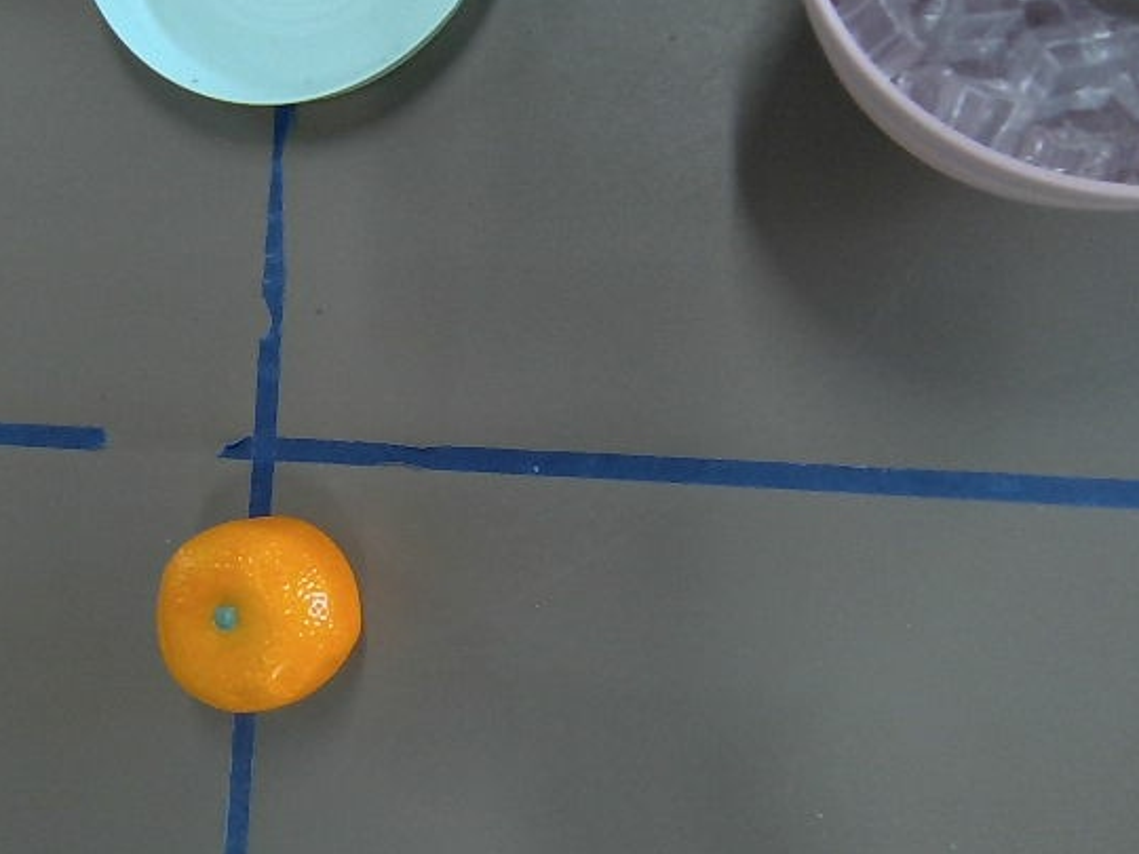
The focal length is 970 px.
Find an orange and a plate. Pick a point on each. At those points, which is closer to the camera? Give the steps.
Orange: at (258, 602), depth ≈ 34.4 cm
Plate: at (239, 24), depth ≈ 40.6 cm
Comparison: 34.4 < 40.6
Closer: orange
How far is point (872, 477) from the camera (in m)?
0.36
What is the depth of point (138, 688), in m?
0.41
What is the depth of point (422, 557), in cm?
38.8
